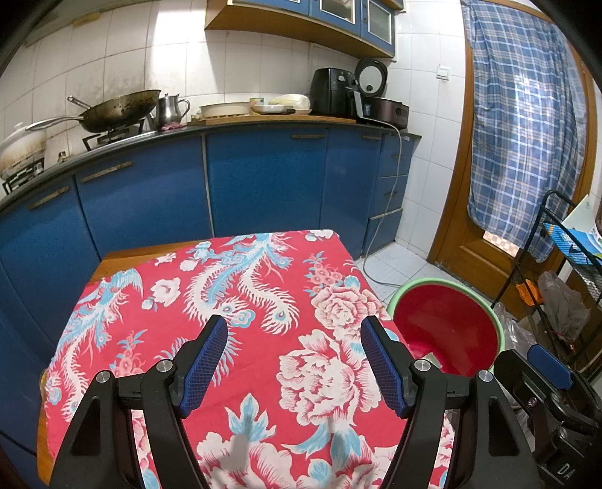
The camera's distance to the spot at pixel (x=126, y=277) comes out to 15 in.
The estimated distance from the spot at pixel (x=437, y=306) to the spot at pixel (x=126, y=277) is 26 in.
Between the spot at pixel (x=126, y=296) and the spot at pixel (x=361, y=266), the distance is 48 in.
